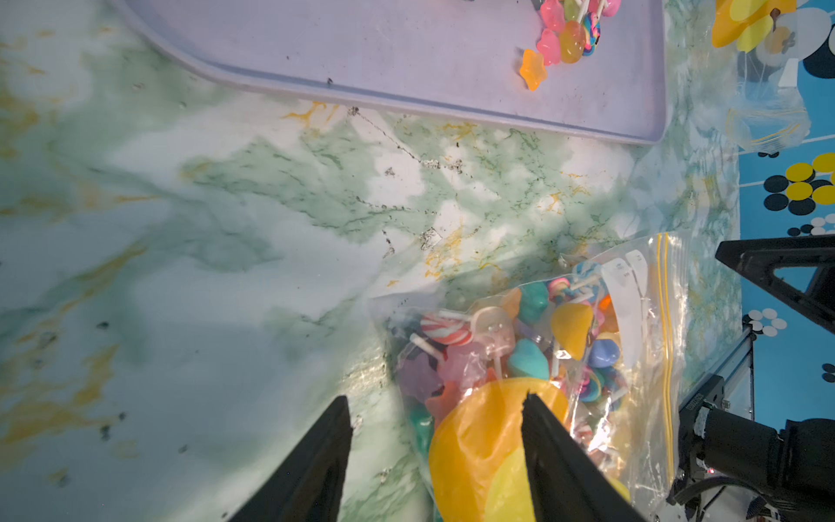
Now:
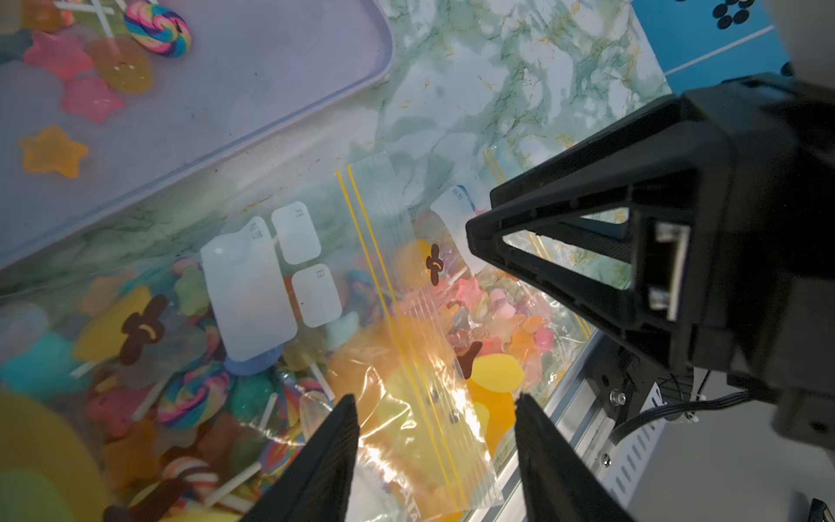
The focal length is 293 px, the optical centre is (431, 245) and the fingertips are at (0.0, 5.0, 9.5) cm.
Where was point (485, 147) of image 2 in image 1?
[664, 229]
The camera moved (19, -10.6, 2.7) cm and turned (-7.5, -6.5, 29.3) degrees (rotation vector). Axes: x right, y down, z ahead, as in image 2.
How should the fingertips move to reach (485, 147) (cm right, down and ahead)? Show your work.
In image 1: (664, 229)
Lens distortion: small
Without the rotation = (664, 229) rotated by (7.5, 6.5, -29.3) degrees = (680, 49)
Parallax in x = 680 - 485 = 195 px
Pixels from centre = 680 - 431 = 249 px
Depth = (focal length * move right - pixels from centre * move ahead) / parallax = (293 * 19 - 249 * 2.7) / 195 = (5567 - 672.3) / 195 = 4894.7 / 195 = 25.1 cm
Right of the camera ≈ 4.6 cm
Down from the camera ≈ -7.8 cm
From the fingertips = (right, down, depth) - fingertips = (4.6, -7.8, 25.1) - (0.0, 5.0, 9.5) = (4.6, -12.8, 15.6) cm
If I closed now, would that point be between the fingertips? no
